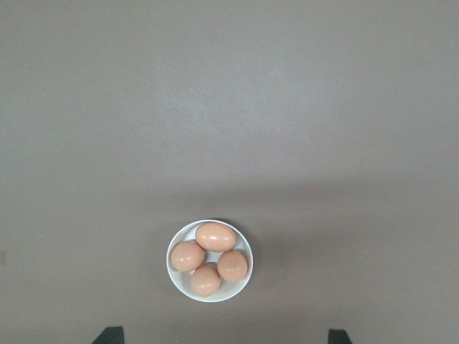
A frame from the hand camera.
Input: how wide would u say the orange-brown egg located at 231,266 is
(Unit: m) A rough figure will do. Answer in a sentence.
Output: To fit around the orange-brown egg located at 231,266, the fingers should spread 0.04 metres.
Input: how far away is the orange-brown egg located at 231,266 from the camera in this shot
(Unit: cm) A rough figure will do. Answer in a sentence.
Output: The range from the camera to the orange-brown egg located at 231,266 is 47 centimetres.
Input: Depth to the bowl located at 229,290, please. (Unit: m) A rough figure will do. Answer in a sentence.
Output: Relative to the camera, the bowl located at 229,290 sits at a depth of 0.49 metres.
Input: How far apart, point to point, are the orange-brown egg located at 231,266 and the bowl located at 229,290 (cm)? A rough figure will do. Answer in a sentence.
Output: The bowl located at 229,290 lies at a distance from the orange-brown egg located at 231,266 of about 4 centimetres.
